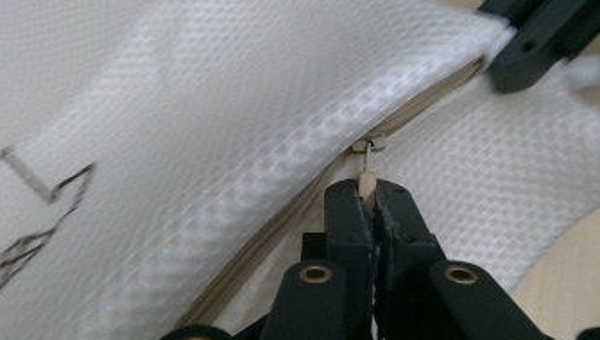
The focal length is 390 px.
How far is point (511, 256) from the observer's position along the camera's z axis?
123 millimetres

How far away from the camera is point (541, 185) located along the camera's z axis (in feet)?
0.403

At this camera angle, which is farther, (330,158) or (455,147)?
(455,147)

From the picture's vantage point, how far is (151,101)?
0.565 ft

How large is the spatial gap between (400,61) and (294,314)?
0.081 m

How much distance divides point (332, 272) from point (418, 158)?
2.33 inches

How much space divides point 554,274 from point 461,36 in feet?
0.329

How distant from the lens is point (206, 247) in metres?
0.095

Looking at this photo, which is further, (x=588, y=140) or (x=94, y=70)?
(x=94, y=70)

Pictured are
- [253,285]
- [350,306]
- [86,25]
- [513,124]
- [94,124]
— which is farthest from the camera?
[86,25]

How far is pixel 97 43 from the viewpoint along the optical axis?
7.36 inches

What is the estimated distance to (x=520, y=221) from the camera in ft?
0.407

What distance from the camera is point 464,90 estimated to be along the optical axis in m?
0.125

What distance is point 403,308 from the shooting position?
0.245 ft

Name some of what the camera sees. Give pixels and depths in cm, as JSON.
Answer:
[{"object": "beige zipper", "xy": [264, 242], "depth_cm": 9.7}]

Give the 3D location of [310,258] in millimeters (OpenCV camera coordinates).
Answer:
(2, 19, 82)

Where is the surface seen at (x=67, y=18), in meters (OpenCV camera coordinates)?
(-0.109, -0.071, 0.194)

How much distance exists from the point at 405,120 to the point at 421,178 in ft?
0.063
